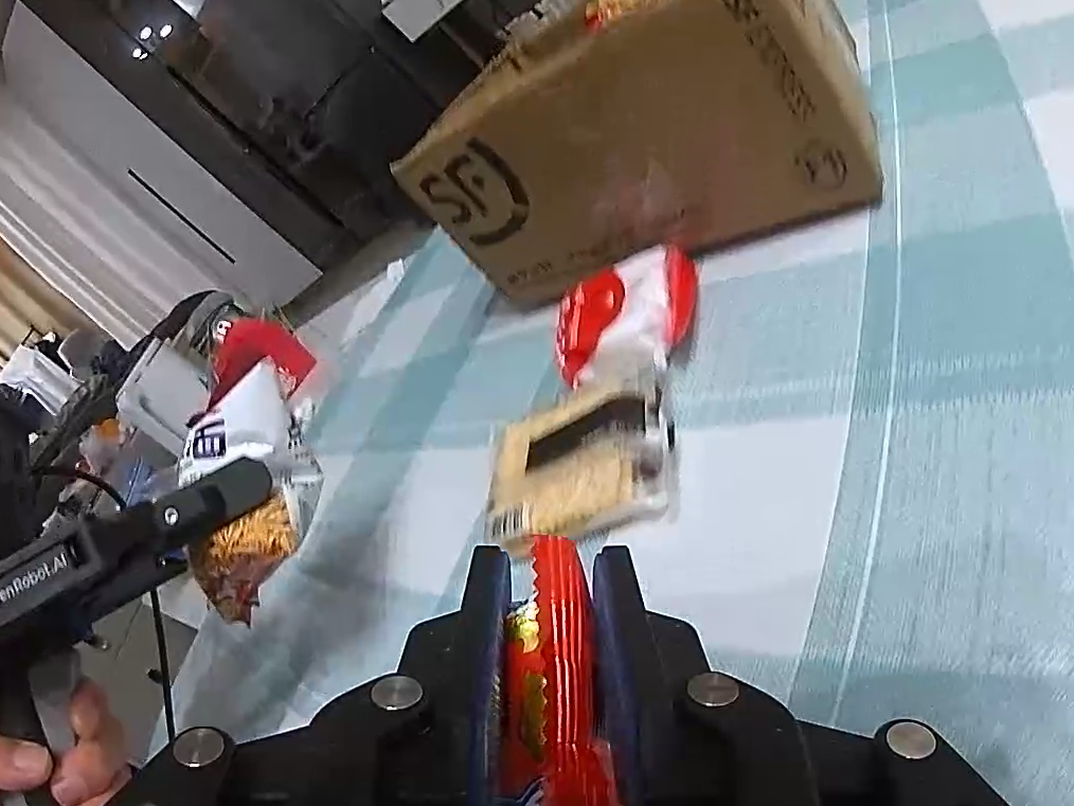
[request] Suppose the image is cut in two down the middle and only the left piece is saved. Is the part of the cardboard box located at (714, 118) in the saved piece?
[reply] no
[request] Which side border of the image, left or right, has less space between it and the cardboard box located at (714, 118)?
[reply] right
